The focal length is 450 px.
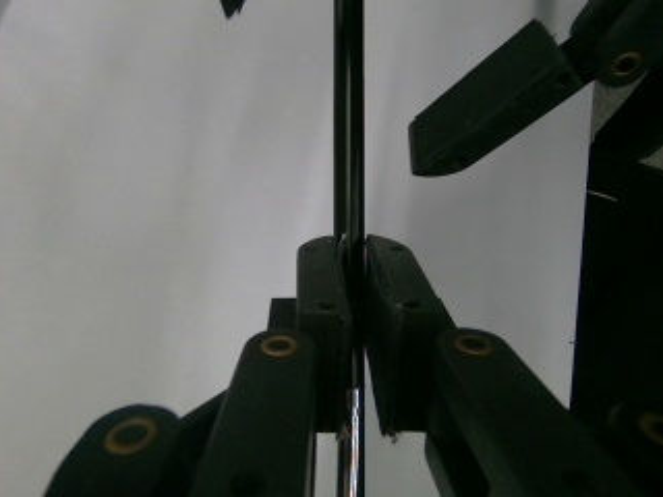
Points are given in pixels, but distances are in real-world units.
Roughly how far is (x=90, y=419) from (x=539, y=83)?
0.20 meters

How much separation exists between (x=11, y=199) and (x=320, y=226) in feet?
0.49

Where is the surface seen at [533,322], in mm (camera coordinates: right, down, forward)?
(94, 35, 216)

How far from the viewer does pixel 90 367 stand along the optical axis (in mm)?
190

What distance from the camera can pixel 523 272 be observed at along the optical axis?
0.22 m

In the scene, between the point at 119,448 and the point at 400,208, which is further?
the point at 400,208

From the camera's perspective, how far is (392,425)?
0.258ft

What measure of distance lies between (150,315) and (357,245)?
14.0 centimetres

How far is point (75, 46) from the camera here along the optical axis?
0.748 feet

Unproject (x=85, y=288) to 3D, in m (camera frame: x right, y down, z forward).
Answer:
(-0.112, 0.018, 0.198)

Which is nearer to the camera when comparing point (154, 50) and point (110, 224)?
point (110, 224)

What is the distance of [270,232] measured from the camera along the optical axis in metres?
0.21

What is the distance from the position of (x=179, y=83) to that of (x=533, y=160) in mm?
188

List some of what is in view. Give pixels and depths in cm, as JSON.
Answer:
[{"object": "thin black pen", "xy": [347, 125], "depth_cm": 9.0}]

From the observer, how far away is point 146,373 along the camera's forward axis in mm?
192

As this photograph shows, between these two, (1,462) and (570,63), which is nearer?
(570,63)

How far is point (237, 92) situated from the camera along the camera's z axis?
0.23 metres

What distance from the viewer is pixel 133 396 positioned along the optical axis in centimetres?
18.9
